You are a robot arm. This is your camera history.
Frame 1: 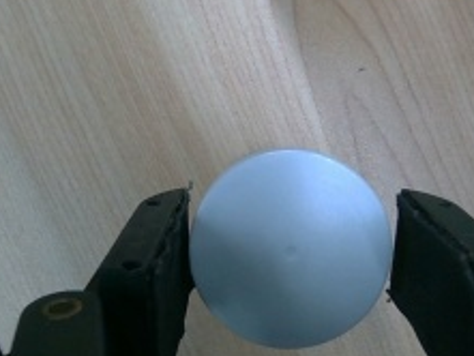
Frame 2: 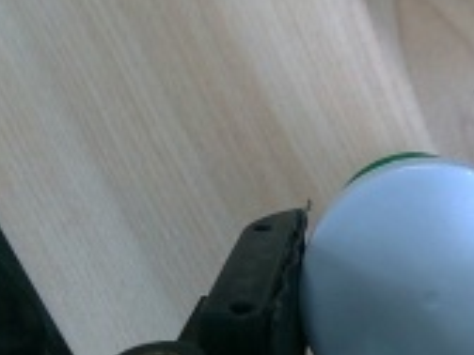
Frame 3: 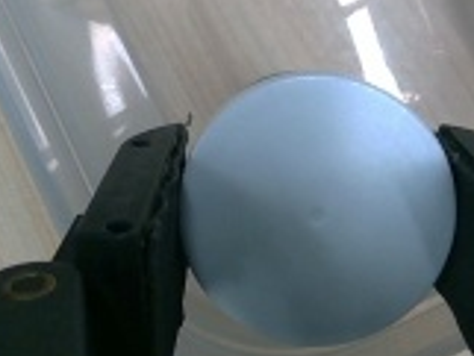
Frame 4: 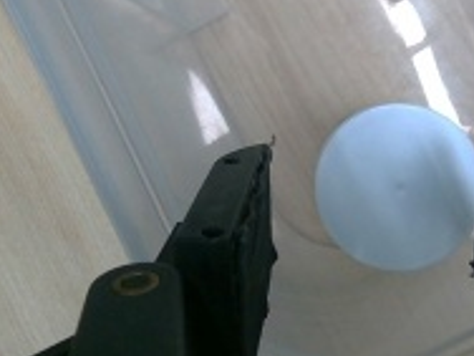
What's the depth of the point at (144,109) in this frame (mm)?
~192mm
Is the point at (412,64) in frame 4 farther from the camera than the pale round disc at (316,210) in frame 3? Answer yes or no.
yes
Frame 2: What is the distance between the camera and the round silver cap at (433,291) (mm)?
~80mm
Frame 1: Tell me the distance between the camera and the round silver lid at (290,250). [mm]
~83mm
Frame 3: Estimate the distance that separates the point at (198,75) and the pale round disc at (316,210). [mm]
~117mm
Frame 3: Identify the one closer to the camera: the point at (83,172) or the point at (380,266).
the point at (380,266)
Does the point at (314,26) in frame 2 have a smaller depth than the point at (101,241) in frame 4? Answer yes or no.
yes
